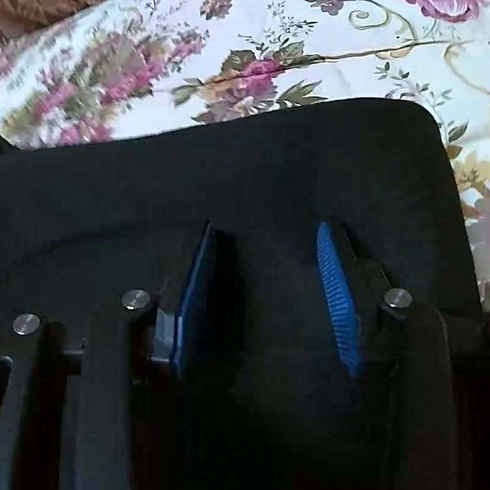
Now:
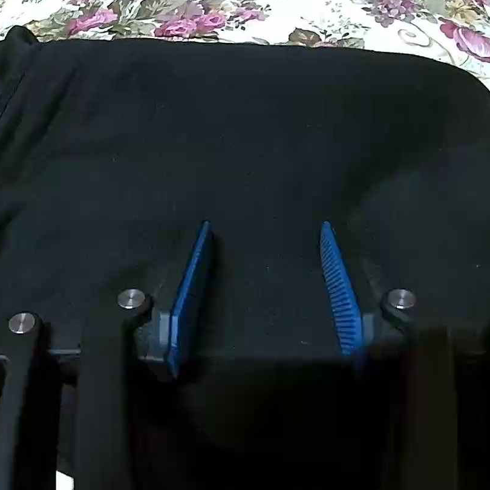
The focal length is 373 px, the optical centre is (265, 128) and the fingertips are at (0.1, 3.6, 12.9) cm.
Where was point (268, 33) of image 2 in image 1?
[202, 68]
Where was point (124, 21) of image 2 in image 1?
[78, 93]
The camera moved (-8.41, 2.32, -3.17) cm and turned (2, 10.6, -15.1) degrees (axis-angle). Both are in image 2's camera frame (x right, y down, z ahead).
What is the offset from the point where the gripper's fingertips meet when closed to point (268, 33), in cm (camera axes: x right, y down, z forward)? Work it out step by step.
In image 1: (202, 68)
Lens distortion: small
Without the rotation = (202, 68) rotated by (-2, -10.6, 15.1) degrees = (147, 55)
Disparity in x = 147 - 268 = -121 px
Pixels from centre = 147 - 265 = -118 px
Depth = (focal length × move right - pixels from centre × move ahead) / disparity = (373 × (-8.41) - (-118) × (-3.17)) / (-121) = (-3136.93 - 374.06) / (-121) = -3510.99 / (-121) = 29.0 cm
Right of the camera ≈ 0.2 cm
Down from the camera ≈ -7.6 cm
From the fingertips = (right, down, depth) - fingertips = (0.2, -7.6, 29.0) - (0.1, 3.6, 12.9) = (0.1, -11.2, 16.1) cm
If I closed now, would that point be between the fingertips? no
